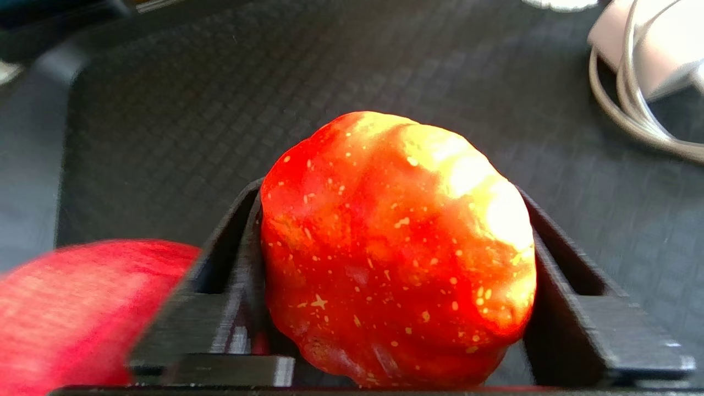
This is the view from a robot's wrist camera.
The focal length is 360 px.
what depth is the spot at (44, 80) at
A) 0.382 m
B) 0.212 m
B) 0.212 m
